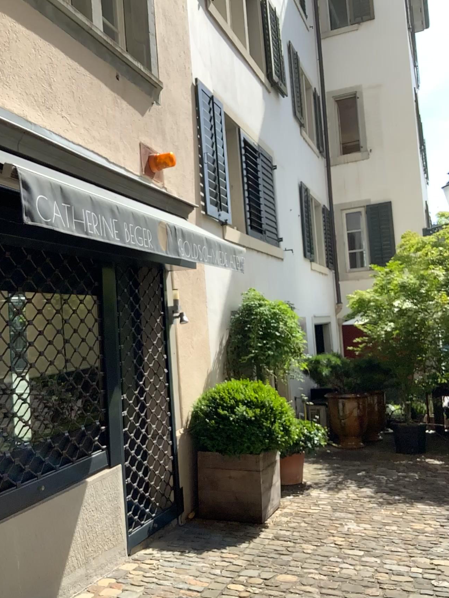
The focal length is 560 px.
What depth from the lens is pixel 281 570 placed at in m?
3.52

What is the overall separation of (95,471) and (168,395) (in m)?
1.25

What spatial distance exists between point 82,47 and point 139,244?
1.66 metres

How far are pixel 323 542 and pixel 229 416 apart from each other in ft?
3.88

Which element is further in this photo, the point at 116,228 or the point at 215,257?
the point at 215,257

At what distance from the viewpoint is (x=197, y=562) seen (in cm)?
368

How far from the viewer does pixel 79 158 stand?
10.7 ft

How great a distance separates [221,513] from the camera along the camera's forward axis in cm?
470

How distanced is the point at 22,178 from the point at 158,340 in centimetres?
266

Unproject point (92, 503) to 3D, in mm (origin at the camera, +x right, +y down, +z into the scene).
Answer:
(-829, 1284, 3476)

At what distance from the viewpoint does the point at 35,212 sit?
81.6 inches

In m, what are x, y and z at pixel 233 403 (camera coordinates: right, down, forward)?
(0.08, 0.90, 4.79)

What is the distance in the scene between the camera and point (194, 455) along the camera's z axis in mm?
4717

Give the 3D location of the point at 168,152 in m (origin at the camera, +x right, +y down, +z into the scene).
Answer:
(-0.47, -1.23, 4.69)

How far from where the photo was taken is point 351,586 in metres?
3.24

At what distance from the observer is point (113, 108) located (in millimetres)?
4053

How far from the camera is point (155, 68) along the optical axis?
4747 mm

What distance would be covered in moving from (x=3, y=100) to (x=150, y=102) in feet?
6.05

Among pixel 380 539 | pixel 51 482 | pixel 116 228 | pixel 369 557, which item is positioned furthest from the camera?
pixel 380 539

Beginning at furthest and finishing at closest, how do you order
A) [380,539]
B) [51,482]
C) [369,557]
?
[380,539], [369,557], [51,482]

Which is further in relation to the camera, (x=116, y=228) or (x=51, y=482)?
(x=51, y=482)

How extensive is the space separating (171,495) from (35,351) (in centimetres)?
207
